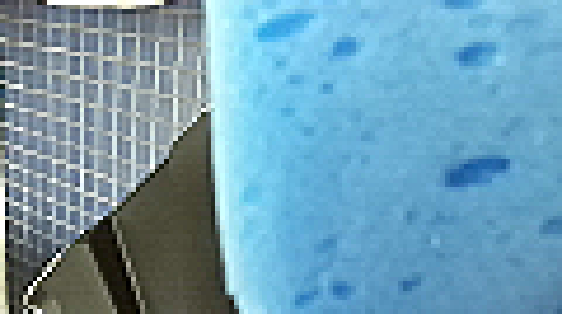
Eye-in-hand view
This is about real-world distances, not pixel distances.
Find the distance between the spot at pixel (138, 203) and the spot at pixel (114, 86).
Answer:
15.2 in.
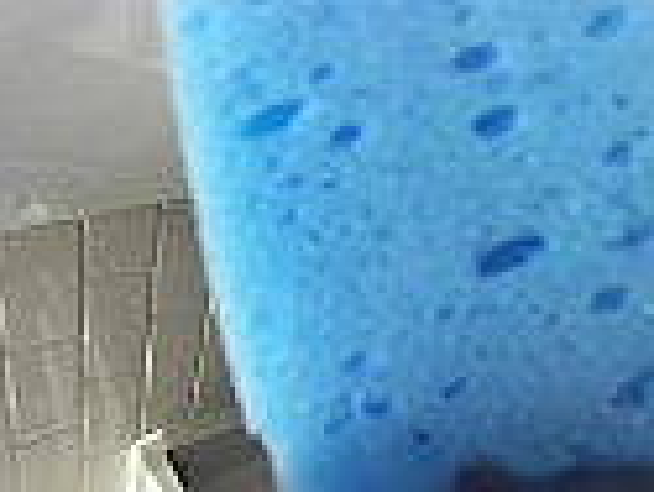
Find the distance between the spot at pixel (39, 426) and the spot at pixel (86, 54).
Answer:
22.2 in.
